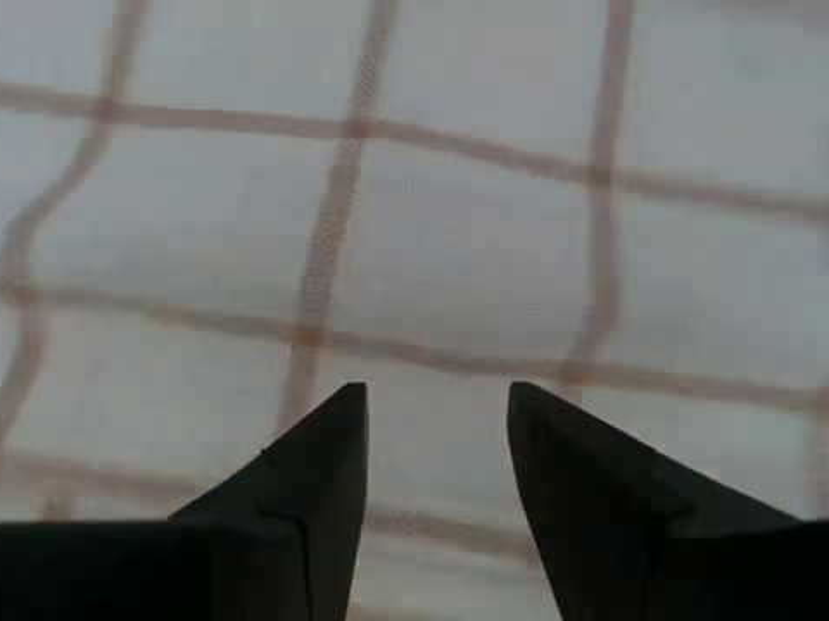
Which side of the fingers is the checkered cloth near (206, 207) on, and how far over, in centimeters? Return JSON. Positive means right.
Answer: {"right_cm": -6.1}
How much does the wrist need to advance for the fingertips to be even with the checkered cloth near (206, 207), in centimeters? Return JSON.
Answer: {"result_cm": 5.4}
